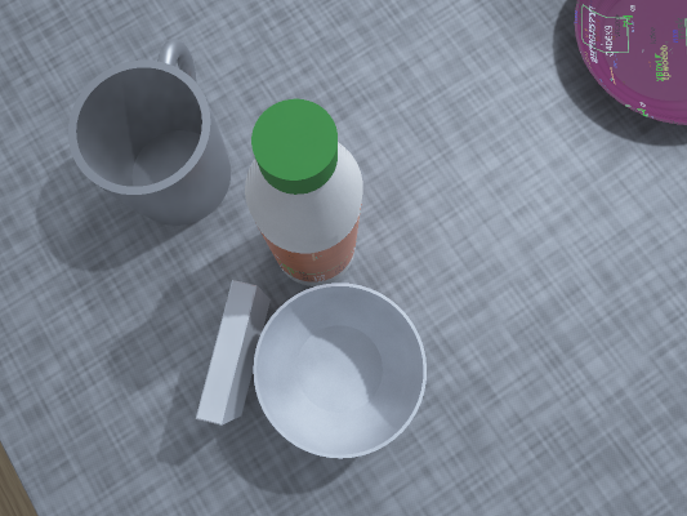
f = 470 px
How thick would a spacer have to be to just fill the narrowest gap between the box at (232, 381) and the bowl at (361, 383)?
~0.7 cm
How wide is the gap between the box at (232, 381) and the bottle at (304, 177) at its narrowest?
~1.9 cm
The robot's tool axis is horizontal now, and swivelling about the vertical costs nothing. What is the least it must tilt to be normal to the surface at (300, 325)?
~32 degrees
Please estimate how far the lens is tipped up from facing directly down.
~14 degrees
